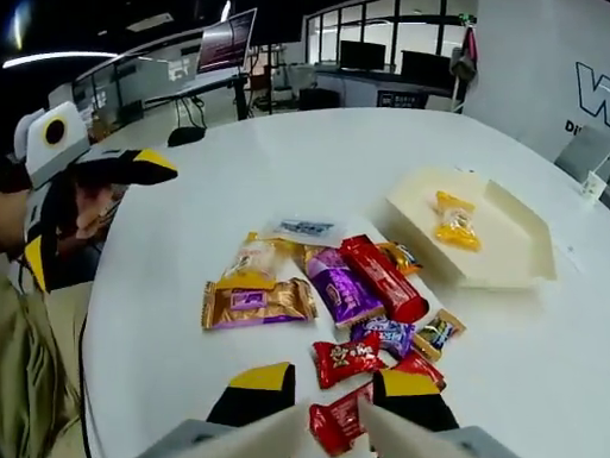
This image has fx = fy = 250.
Question: Depth of the cream tray seen at (x=501, y=259) from the viewer?
1: 43.4 centimeters
2: 19.9 centimeters
3: 9.2 centimeters
Answer: 2: 19.9 centimeters

Question: For this image, determine the depth of the gold packet seen at (x=256, y=303).
1: 4.3 centimeters
2: 16.6 centimeters
3: 8.4 centimeters
4: 2.2 centimeters
Answer: 2: 16.6 centimeters

Question: Need depth of the red bar seen at (x=383, y=276) from the camera.
1: 18.2 centimeters
2: 29.8 centimeters
3: 48.5 centimeters
4: 11.2 centimeters
Answer: 1: 18.2 centimeters

